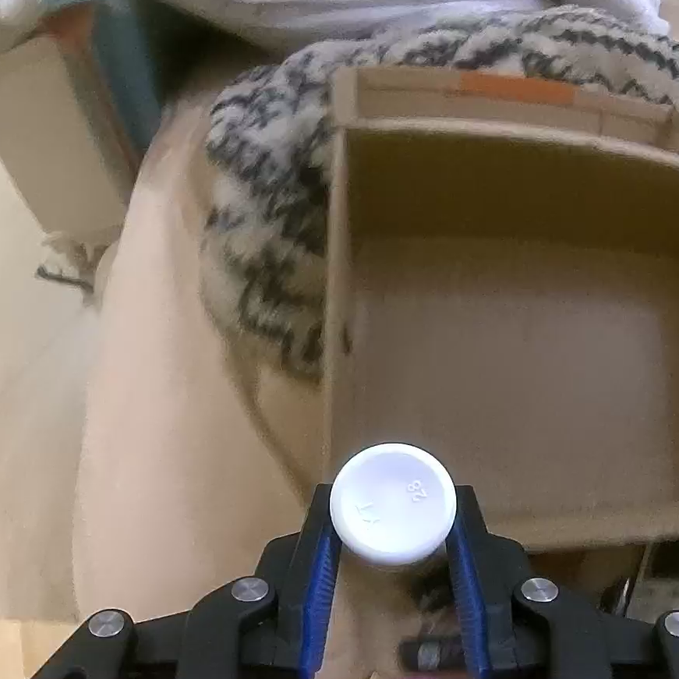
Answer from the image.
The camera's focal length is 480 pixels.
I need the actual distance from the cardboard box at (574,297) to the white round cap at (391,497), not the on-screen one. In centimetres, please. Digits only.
25.0

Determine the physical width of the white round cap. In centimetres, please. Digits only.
2.7

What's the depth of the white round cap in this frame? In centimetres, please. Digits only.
10.1

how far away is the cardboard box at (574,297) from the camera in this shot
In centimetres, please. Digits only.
30.5

